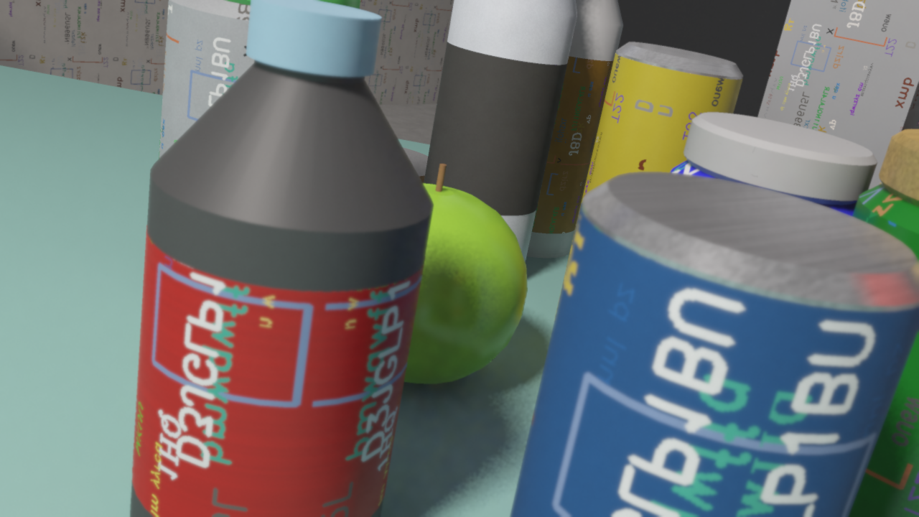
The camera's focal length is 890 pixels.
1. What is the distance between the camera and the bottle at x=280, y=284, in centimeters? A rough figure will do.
19 centimeters
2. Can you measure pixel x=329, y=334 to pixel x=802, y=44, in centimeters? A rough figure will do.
26 centimeters
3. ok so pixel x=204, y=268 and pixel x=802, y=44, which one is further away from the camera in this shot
pixel x=802, y=44
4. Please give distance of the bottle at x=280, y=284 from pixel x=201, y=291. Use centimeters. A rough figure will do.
2 centimeters
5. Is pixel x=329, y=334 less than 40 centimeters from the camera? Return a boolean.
true
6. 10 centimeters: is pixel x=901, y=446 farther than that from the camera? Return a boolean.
true
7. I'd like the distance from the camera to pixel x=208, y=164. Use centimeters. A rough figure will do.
20 centimeters
